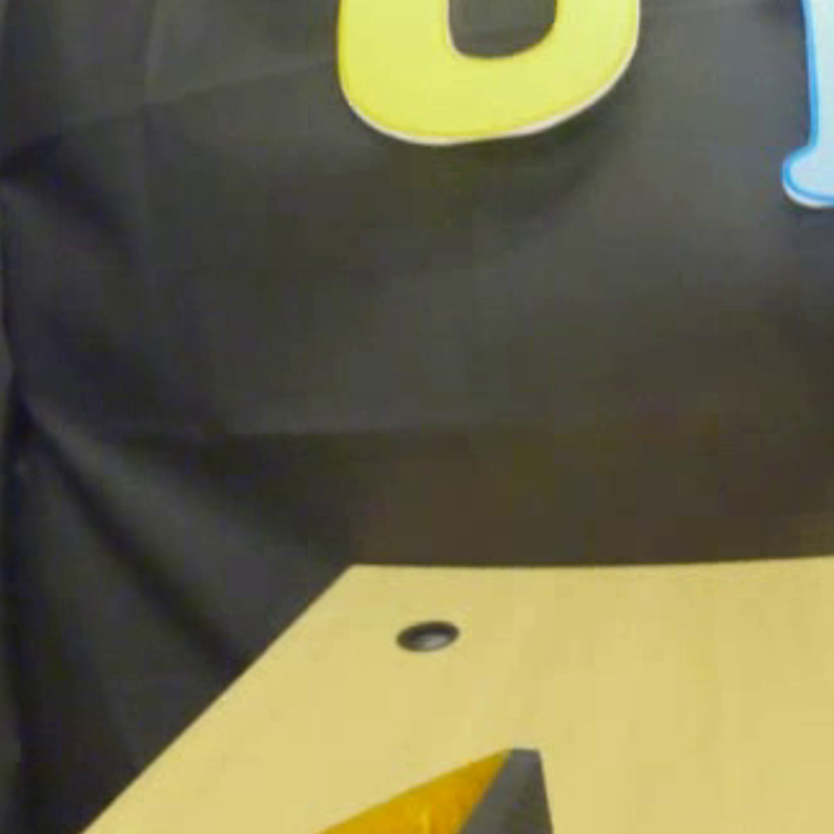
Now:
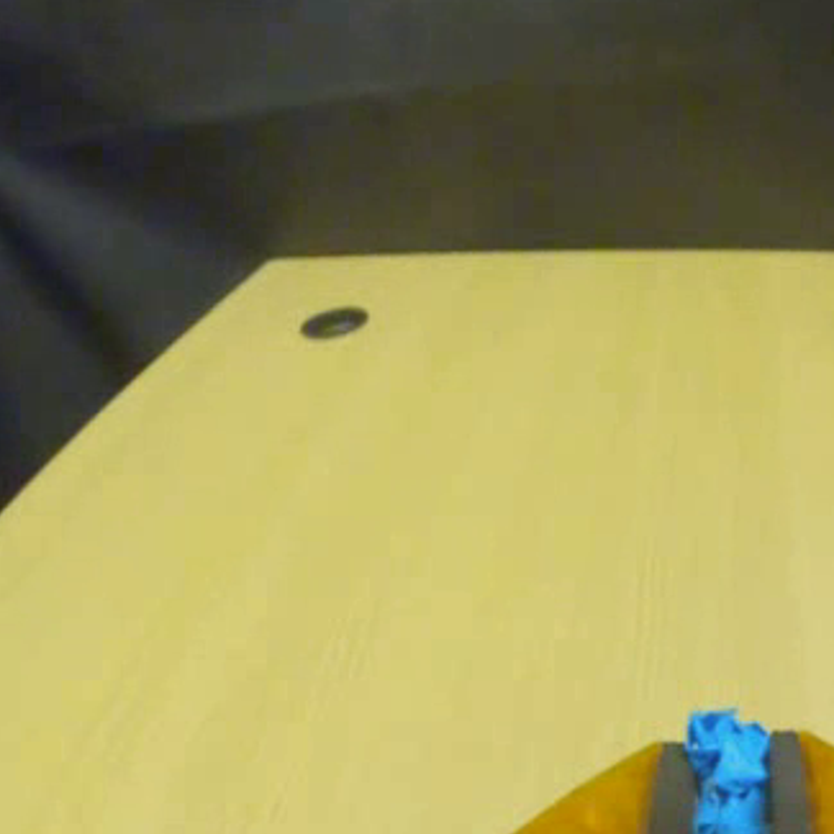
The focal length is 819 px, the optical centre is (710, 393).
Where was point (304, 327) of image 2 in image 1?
[399, 638]
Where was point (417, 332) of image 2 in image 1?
[507, 646]
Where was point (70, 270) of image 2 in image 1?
[161, 561]
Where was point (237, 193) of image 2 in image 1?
[320, 503]
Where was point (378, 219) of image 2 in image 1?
[457, 533]
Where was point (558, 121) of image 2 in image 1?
[622, 445]
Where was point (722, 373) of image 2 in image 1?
[794, 681]
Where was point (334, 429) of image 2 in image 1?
[447, 741]
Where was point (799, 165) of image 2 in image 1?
out of view
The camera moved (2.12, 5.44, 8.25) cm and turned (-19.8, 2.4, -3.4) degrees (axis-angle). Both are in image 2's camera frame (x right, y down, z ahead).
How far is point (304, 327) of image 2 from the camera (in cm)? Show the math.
Same point in image 1: (399, 638)
Lens distortion: too large to triangulate
Depth by eye ~ 64.2 cm
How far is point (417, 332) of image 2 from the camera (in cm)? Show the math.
Same point in image 1: (507, 646)
Lens distortion: too large to triangulate
Depth by eye ~ 62.9 cm
